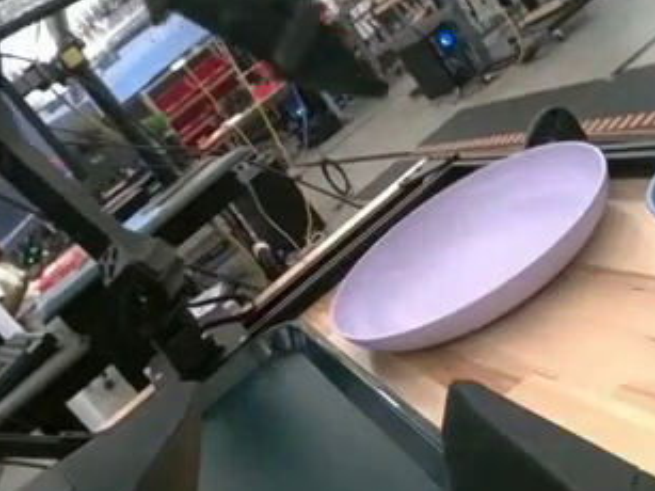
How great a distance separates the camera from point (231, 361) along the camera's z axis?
0.719 meters

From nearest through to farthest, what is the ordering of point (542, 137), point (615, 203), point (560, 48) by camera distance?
1. point (615, 203)
2. point (542, 137)
3. point (560, 48)

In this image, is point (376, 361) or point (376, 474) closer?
point (376, 474)

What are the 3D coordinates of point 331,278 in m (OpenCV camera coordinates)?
(0.004, 0.039, 0.807)

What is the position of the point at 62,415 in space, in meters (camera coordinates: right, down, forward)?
(-0.458, 0.293, 1.143)

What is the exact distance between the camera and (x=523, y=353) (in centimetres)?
45.6

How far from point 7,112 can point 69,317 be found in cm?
53.5

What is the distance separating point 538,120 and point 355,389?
1.113ft

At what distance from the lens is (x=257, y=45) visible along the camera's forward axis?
23.86 inches

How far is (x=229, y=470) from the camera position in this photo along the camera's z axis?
0.567 meters

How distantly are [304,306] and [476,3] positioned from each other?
4604 mm

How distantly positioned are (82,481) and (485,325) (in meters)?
0.470

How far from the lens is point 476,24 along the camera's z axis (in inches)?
195.83

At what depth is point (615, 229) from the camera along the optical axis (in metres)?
0.520

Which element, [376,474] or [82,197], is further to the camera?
[82,197]

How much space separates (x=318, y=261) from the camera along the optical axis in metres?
0.849

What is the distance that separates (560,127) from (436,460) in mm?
420

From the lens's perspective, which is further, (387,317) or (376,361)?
(387,317)

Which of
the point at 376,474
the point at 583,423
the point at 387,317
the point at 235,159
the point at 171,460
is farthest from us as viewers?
the point at 235,159

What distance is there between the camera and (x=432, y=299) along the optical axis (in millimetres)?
600

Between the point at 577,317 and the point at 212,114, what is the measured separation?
4.200m

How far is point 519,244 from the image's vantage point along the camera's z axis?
23.21 inches

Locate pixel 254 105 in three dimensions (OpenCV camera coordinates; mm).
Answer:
(-485, -915, 4605)
